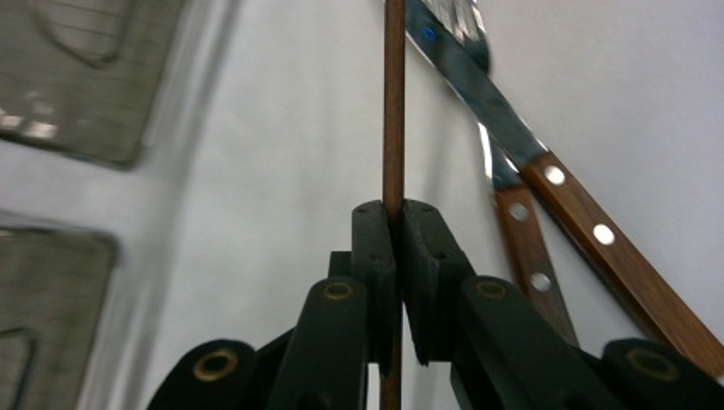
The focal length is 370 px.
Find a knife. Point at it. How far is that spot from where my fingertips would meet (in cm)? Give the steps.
Where the fingertips would meet: pixel (395, 226), depth ≈ 11.2 cm
Knife: pixel (642, 291), depth ≈ 12.9 cm
Ahead = object depth - fingertip depth = 12.9 - 11.2 = 1.7 cm
Right of the fingertips ≈ 8.9 cm
Down from the fingertips ≈ 2.4 cm
Distance = √(ahead² + right² + down²) = √(1.7² + 8.9² + 2.4²) = 9.4 cm
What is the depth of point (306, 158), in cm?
15.8
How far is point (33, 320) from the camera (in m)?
0.126
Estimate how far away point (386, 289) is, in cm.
7.3
